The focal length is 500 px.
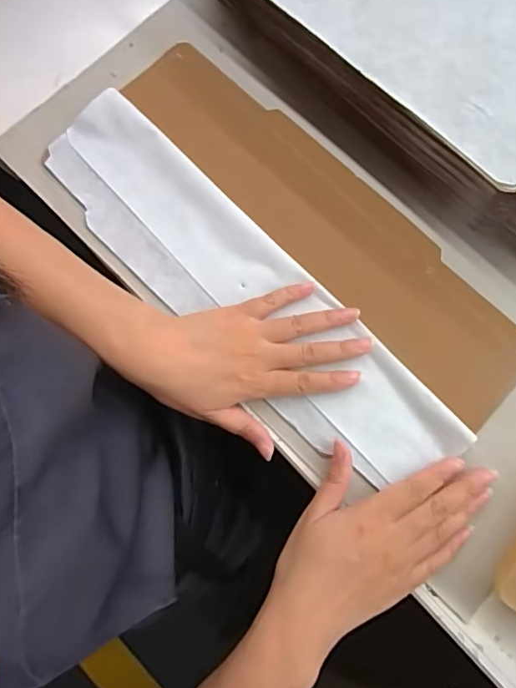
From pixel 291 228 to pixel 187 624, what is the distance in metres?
0.424

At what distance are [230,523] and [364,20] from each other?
1.549ft

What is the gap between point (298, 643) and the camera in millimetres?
339

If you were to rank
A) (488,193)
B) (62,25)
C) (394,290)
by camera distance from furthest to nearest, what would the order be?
(62,25), (394,290), (488,193)

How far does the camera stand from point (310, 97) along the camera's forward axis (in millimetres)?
432

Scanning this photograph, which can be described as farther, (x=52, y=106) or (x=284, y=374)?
(x=52, y=106)

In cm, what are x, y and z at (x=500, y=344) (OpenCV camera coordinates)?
(20.2, -0.1, 39.8)

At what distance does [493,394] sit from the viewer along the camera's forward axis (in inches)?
15.52

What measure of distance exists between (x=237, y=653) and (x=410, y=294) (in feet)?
0.954

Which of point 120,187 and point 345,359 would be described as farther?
point 120,187

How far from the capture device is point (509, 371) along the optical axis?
394 millimetres

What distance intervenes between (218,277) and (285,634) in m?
0.262

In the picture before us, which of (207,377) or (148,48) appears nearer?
(207,377)

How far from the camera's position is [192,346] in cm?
37.8

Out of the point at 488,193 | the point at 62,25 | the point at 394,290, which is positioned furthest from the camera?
the point at 62,25

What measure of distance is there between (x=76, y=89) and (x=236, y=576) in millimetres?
524

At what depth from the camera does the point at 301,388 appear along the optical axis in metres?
0.392

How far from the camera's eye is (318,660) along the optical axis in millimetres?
345

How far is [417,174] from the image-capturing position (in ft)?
1.383

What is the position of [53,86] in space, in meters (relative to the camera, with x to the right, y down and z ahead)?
(-0.183, -0.235, 0.452)

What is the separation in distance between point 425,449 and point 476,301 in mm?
131

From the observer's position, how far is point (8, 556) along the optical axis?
24.0cm

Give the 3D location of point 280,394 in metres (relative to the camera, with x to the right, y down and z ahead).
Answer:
(0.019, 0.038, 0.397)
